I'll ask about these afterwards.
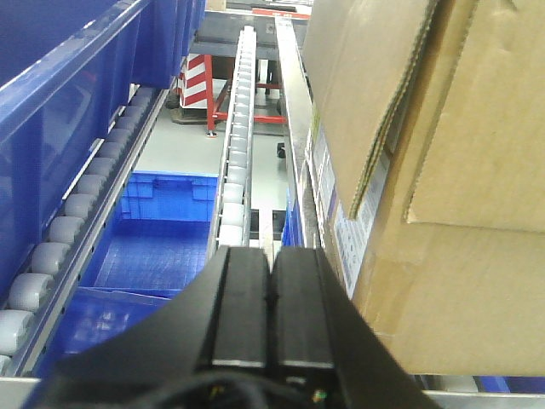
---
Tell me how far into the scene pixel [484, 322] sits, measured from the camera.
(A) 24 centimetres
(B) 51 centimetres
A
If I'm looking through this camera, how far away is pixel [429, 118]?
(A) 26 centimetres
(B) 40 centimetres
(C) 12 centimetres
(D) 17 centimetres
D
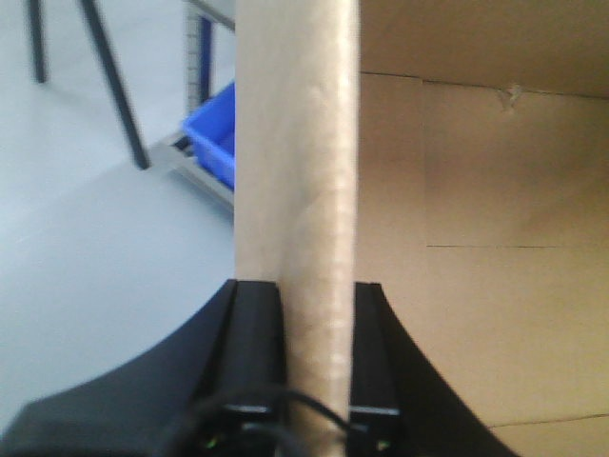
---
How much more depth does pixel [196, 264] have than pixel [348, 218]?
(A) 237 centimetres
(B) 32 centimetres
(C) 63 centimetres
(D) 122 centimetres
D
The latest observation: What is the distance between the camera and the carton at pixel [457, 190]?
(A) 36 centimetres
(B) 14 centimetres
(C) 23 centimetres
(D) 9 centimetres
A
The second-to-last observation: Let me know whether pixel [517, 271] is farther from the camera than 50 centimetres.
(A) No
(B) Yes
A
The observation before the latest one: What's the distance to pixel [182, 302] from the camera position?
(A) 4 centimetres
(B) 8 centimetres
B
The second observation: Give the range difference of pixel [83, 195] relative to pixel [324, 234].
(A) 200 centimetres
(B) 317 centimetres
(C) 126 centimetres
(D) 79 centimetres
C
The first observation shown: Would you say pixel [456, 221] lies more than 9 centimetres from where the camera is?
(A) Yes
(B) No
A
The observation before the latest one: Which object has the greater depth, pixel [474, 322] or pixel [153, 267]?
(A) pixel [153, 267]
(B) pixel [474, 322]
A
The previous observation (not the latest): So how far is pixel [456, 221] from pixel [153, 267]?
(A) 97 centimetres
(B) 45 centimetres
A
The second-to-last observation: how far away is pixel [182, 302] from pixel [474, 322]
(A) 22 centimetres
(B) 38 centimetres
A
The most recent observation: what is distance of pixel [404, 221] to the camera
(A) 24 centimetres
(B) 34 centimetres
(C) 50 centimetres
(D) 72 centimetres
B
